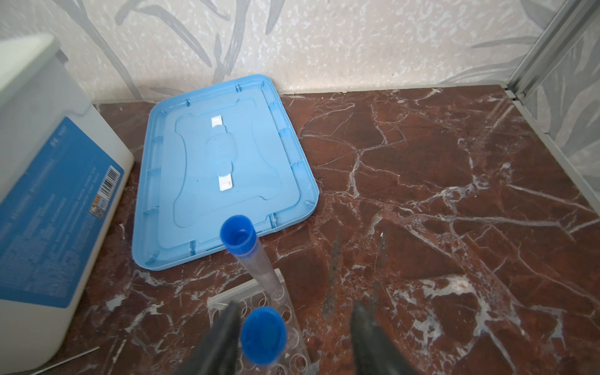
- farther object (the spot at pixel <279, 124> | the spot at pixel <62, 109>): spot at pixel <279, 124>
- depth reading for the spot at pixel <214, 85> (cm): 43.2
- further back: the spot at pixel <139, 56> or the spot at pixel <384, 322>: spot at pixel <139, 56>
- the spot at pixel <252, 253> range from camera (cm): 11.0
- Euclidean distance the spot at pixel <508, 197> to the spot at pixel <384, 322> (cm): 22.3
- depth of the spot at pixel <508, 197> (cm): 26.8
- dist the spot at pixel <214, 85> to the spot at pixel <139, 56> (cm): 16.7
